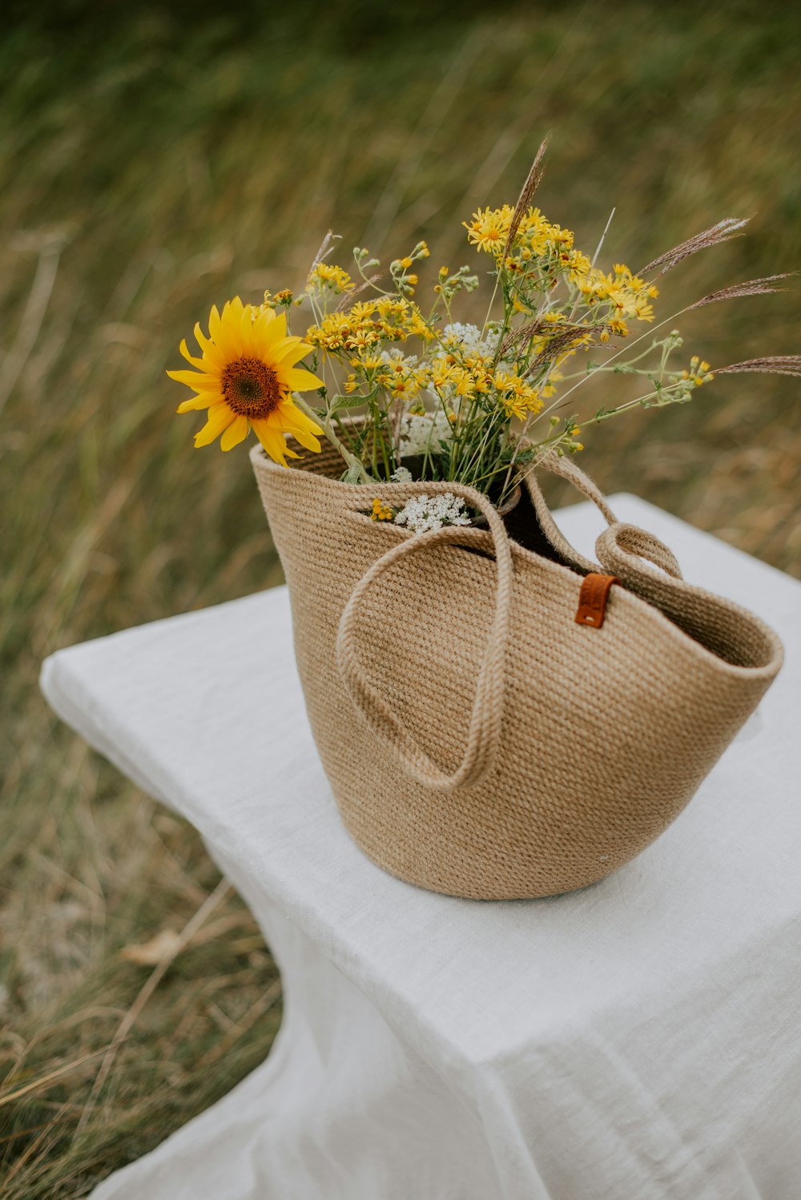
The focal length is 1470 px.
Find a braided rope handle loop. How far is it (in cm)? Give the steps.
Location: (489, 662)
Edge pixels: (427, 785), (453, 482)
Apparent size = √((453 − 427)² + (785 − 482)²) = 304 px
True size ≈ 19.6 cm
Distance = focal length × true size ÷ apparent size = 1470 × 19.6 ÷ 304 = 94.8 cm
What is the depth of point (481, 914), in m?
1.018
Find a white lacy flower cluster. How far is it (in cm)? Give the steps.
Location: (432, 513)
Edge pixels: (395, 517), (463, 508)
Apparent size = √((463 − 395)² + (517 − 508)²) = 69 px
True size ≈ 4.6 cm
Distance = focal length × true size ÷ apparent size = 1470 × 4.6 ÷ 69 = 98.0 cm
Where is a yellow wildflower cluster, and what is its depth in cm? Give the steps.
Location: (369, 325)
Edge pixels: (307, 336), (424, 317)
Apparent size = √((424 − 307)² + (336 − 317)²) = 119 px
True size ≈ 7.8 cm
Distance = focal length × true size ÷ apparent size = 1470 × 7.8 ÷ 119 = 96.4 cm
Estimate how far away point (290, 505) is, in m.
1.038
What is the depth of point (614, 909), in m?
1.010
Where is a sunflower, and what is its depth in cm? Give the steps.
Location: (250, 380)
Edge pixels: (215, 308), (284, 465)
Apparent size = √((284 − 215)² + (465 − 308)²) = 171 px
True size ≈ 11.1 cm
Distance = focal length × true size ÷ apparent size = 1470 × 11.1 ÷ 171 = 95.4 cm
